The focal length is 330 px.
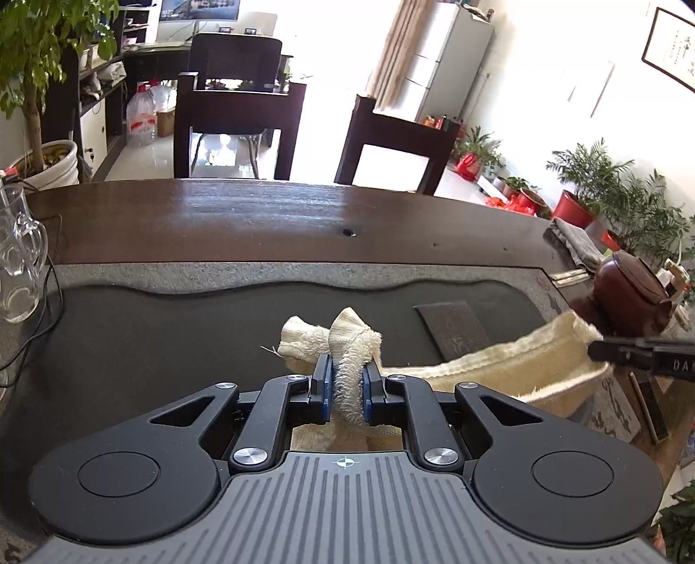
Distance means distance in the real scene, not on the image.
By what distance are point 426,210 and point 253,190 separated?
32.6cm

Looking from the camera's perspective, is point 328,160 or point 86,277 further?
point 328,160

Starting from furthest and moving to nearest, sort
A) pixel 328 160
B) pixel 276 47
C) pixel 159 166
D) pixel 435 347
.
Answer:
pixel 328 160, pixel 159 166, pixel 276 47, pixel 435 347

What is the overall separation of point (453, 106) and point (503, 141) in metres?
0.77

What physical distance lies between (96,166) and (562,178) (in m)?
3.17

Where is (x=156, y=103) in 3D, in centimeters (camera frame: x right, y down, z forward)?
(-141.2, -138.3, 184.0)

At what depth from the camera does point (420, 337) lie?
1.245 ft

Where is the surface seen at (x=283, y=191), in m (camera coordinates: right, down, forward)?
(-0.104, -0.162, 0.524)

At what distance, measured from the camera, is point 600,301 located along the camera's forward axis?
0.55 meters

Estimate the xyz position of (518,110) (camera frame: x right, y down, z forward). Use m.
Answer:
(1.591, -1.642, 2.366)

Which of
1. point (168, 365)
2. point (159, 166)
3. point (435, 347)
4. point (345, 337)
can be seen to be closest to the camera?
point (345, 337)

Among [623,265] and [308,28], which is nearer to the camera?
[623,265]

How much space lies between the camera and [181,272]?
0.35 m

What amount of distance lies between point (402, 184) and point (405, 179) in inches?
3.77

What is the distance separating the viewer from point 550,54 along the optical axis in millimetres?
1843

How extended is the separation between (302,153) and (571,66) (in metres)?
2.35

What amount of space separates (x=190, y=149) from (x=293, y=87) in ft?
1.21

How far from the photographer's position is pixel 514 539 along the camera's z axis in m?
0.04

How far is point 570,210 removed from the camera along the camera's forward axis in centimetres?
180.7

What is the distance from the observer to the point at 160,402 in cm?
24.2

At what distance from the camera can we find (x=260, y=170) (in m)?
1.87

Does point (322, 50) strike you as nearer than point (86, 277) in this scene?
No

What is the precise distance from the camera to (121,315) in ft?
0.94
